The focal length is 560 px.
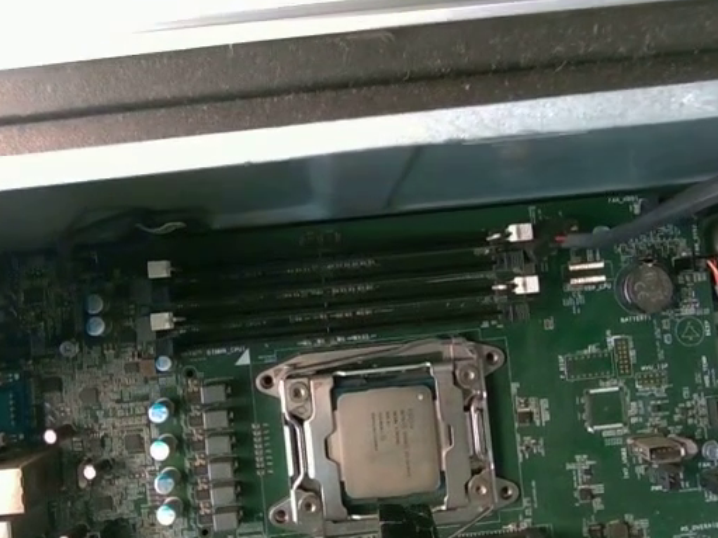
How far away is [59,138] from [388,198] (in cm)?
13.2

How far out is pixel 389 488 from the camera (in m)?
0.222

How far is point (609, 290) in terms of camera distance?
9.38 inches

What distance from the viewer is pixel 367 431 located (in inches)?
8.77

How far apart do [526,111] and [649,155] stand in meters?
0.109

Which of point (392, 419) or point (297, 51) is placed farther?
point (392, 419)

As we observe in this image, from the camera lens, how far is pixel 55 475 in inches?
8.68

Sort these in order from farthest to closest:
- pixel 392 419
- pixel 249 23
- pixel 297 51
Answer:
pixel 249 23 → pixel 392 419 → pixel 297 51

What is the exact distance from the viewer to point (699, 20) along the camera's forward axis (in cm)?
8.7

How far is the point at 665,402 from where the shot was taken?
9.33 inches

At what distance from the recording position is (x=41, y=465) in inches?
8.30

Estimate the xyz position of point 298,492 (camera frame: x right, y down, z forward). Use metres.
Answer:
(-0.024, 0.090, 0.223)

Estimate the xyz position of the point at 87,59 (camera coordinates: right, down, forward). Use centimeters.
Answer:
(-4.1, -3.2, 8.3)

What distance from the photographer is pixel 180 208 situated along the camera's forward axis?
0.198 metres

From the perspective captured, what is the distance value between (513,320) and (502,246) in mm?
32

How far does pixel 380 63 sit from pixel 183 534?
213mm

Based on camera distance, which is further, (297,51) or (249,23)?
(249,23)

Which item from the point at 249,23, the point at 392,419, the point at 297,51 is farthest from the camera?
the point at 249,23

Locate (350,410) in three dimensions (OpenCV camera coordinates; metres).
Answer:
(-0.003, 0.057, 0.223)

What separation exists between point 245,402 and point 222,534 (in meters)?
0.055

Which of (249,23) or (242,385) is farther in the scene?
(249,23)

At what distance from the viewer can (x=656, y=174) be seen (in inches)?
8.28
